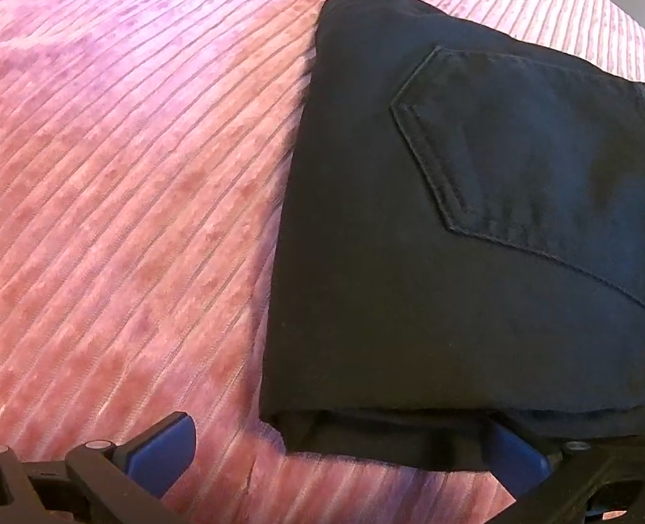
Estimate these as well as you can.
Which has more distance from the camera: the surface at (x=17, y=206) or the surface at (x=41, y=432)?
A. the surface at (x=41, y=432)
B. the surface at (x=17, y=206)
Answer:
B. the surface at (x=17, y=206)
From where the camera is, is the surface at (x=200, y=277) the more distant one compared to the surface at (x=463, y=284)?
A. Yes
B. No
Answer:
A. Yes
I want to know how far the surface at (x=91, y=5) is from the camera.
A. 5.5in
B. 10.6in
Answer:
B. 10.6in
I'd like the distance from the camera to the surface at (x=180, y=485).
A. 1.6in
B. 5.7in
C. 3.0in
D. 0.8in
Answer:
B. 5.7in
Say the depth of the surface at (x=312, y=297).
A. 11.1in
B. 6.5in
Answer:
B. 6.5in
